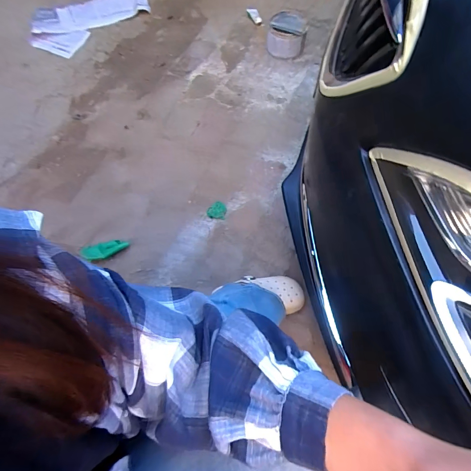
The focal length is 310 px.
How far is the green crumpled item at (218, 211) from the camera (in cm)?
100.7
